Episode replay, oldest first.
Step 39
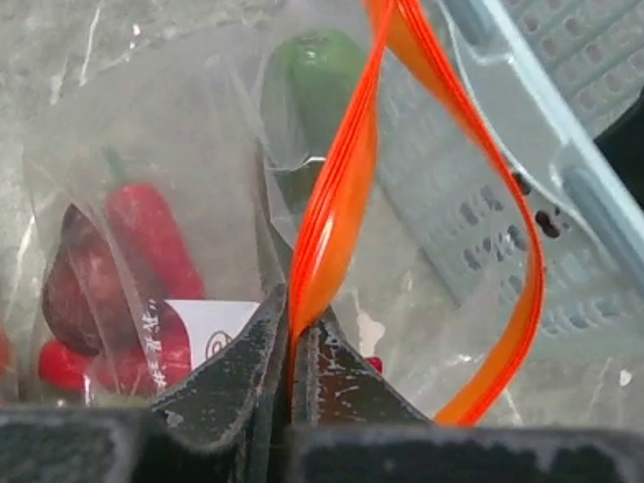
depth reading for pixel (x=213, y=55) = 383 millimetres
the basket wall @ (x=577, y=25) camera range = 409 millimetres
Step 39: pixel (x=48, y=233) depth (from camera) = 323 millimetres
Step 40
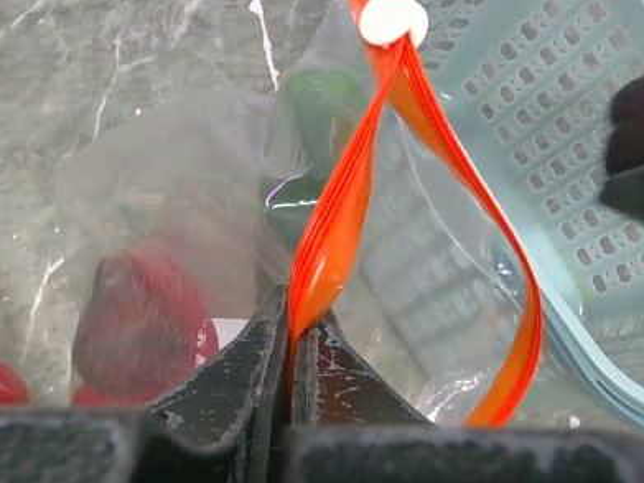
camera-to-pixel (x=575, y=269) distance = 487 millimetres
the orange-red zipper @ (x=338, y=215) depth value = 125 millimetres
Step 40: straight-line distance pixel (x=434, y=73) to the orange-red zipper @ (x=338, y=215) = 404 millimetres
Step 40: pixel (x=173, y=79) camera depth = 442 millimetres
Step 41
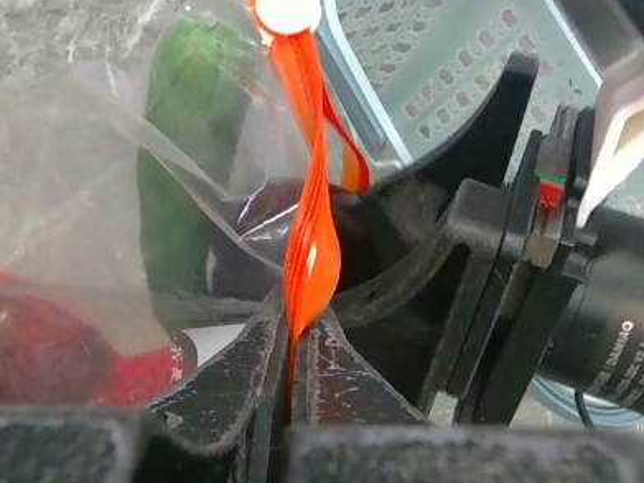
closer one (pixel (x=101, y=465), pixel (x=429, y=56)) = Pixel (x=101, y=465)
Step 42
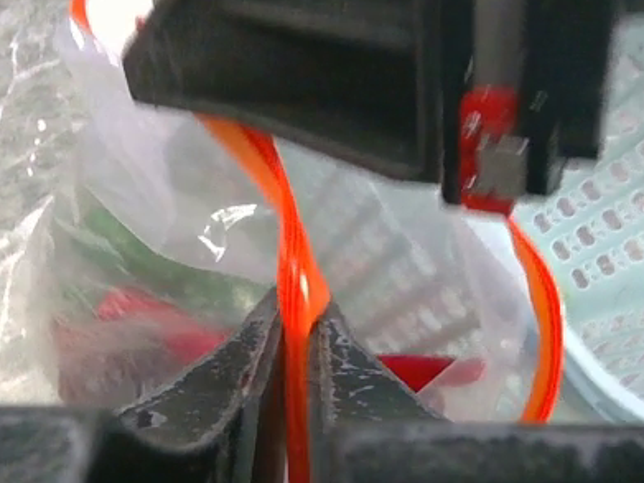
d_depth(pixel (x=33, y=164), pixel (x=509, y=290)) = 127 millimetres
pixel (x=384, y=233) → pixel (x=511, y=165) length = 188 millimetres
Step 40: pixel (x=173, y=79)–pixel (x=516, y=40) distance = 242 millimetres
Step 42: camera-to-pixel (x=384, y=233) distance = 276 millimetres
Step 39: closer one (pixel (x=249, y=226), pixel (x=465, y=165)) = Pixel (x=465, y=165)
